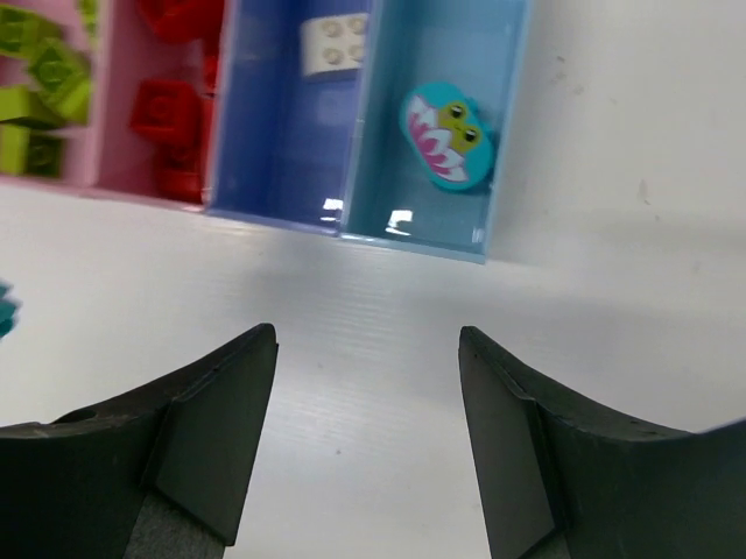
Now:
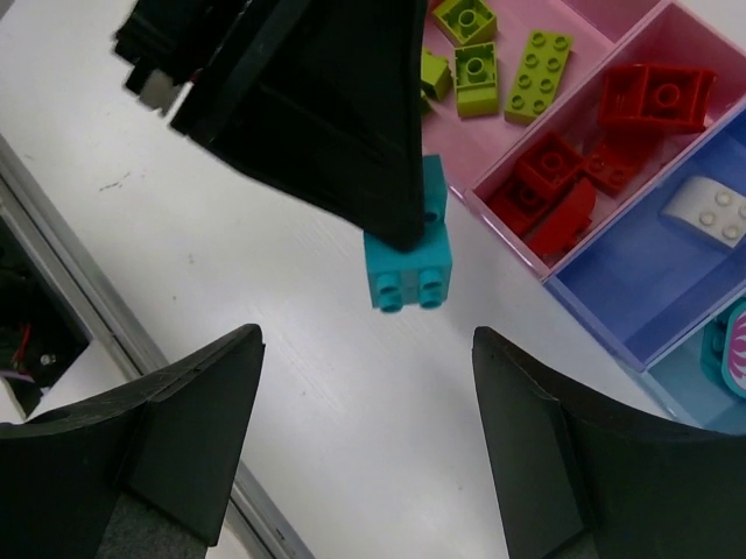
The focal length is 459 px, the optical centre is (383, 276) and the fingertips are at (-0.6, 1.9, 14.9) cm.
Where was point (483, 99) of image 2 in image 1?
[86, 95]
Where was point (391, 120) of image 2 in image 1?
out of view
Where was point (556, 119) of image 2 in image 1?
[123, 66]
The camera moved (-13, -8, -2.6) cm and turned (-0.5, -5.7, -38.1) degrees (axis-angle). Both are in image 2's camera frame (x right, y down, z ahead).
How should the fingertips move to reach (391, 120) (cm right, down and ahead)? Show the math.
In image 1: out of view, so can't triangulate
Depth by eye ≈ 13.1 cm
Right of the camera = (x - centre x) * depth / focal length = (391 - 383) * 13.1 / 459 = 0.2 cm
Down from the camera = (y - centre y) * depth / focal length = (120 - 276) * 13.1 / 459 = -4.5 cm
Offset = (right, down, depth) - fingertips = (0.2, -4.5, 13.1) - (-0.6, 1.9, 14.9) = (0.8, -6.4, -1.8) cm
Between the fingers? no
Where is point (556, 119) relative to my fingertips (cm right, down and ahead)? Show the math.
In image 1: (123, 66)
Lens distortion: small
With the camera's turn undone = (123, 66) rotated by (0.5, 5.7, 38.1) degrees = (353, -30)
Shift in x = 353 - 556 = -203 px
Pixels from centre = 353 - 383 = -30 px
Depth = (focal length * move right - pixels from centre * move ahead) / shift = (459 * (-13) - (-30) * (-2.6)) / (-203) = (-5967 - 78) / (-203) = -6045 / (-203) = 29.8 cm
Right of the camera ≈ 11.4 cm
Down from the camera ≈ -10.3 cm
Offset = (right, down, depth) - fingertips = (11.4, -10.3, 29.8) - (-0.6, 1.9, 14.9) = (12.0, -12.2, 14.9) cm
Between the fingers? no
